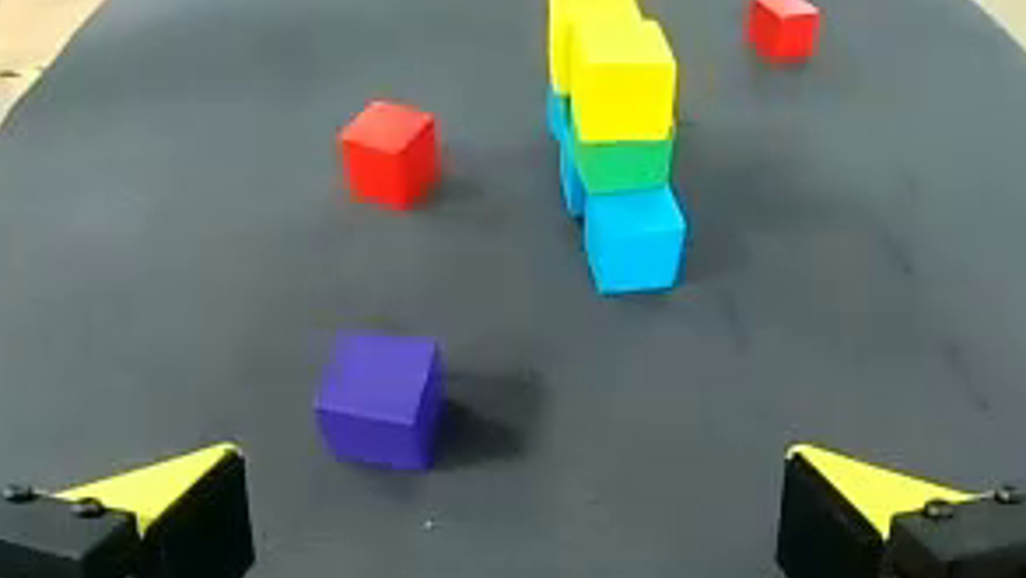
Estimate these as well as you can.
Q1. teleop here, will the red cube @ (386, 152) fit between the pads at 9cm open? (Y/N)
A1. Y

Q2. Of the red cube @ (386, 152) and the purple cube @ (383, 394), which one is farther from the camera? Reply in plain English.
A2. It's the red cube.

